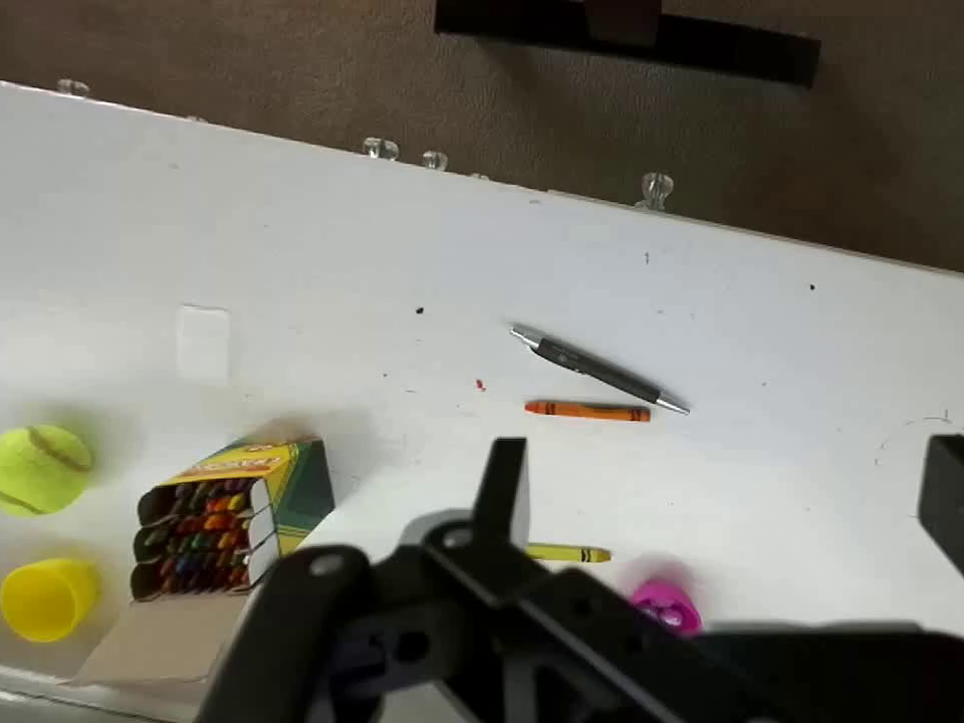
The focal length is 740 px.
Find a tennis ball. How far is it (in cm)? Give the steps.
Location: (34, 470)
Opposite edges: (36, 426), (36, 514)
Span in pixels = 514 − 426 = 88 px
Real span ≈ 6.2 cm
Depth = focal length × real span / span in pixels = 740 × 6.2 / 88 = 52.1 cm
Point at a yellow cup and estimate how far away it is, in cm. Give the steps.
Location: (51, 585)
Opposite edges: (48, 559), (48, 642)
Span in pixels = 642 − 559 = 83 px
Real span ≈ 6.2 cm
Depth = focal length × real span / span in pixels = 740 × 6.2 / 83 = 55.3 cm
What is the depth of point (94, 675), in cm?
39.1
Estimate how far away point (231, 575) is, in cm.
44.1
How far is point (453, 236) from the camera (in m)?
0.515
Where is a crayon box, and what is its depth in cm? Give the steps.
Location: (235, 510)
Opposite edges: (102, 683), (280, 444)
Span in pixels = √((280 − 102)² + (683 − 444)²) = 298 px
Real span ≈ 17.5 cm
Depth = focal length × real span / span in pixels = 740 × 17.5 / 298 = 43.5 cm
